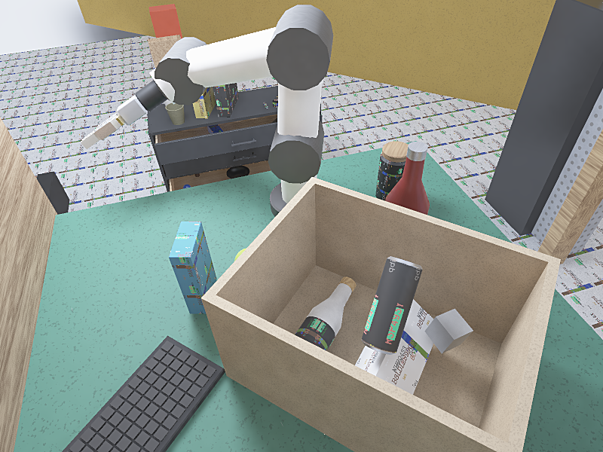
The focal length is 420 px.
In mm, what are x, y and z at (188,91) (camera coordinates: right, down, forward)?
(-250, -298, 929)

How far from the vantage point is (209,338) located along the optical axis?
764mm

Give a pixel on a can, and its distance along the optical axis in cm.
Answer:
(391, 305), 58.9 cm

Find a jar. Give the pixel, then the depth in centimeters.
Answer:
(390, 167), 92.7 centimeters

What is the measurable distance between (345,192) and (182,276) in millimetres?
314

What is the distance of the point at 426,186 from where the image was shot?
1.058m

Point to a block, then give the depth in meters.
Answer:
(448, 331), 0.632 meters

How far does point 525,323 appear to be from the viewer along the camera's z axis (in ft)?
1.892

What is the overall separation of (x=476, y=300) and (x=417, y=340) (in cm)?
12.9

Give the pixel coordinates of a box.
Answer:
(192, 264)

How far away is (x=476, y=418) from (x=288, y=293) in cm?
37.1

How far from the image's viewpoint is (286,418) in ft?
2.156

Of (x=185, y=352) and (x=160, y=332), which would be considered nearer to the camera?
(x=185, y=352)

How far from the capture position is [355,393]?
19.53 inches

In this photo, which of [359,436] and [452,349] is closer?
[359,436]

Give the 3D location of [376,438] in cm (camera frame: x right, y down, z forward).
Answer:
(9.8, 27.6, 54.6)

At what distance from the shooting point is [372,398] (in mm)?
480

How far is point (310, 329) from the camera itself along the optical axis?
69.9cm

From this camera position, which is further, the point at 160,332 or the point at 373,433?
the point at 160,332

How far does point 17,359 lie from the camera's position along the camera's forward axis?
27.75 inches

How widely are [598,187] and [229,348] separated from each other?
1.740 meters
